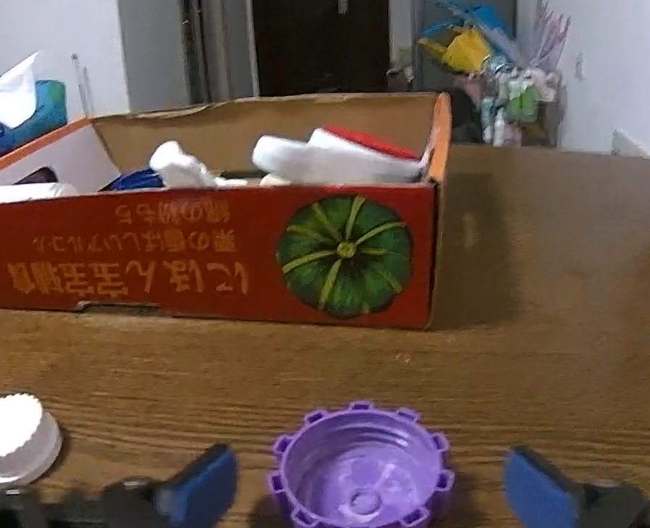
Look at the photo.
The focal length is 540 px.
Q: Depth to point <540, 56>, please.
A: about 2037 mm
Q: Which lies at the greater depth: point <30, 151> or point <6, 60>?
A: point <6, 60>
Q: how much farther is point <322, 30> compared to point <170, 167>
A: about 4136 mm
Q: From the camera, how far is point <264, 353>?
A: about 238 mm
Q: how far away is point <599, 449> from the camera in this shot
A: about 168 mm
Q: What is the direct line distance between point <322, 30> and point <170, 167>?
A: about 4577 mm
Q: Estimate how far point <6, 60> lies from point <264, 353> in the physical scene.
A: about 3109 mm
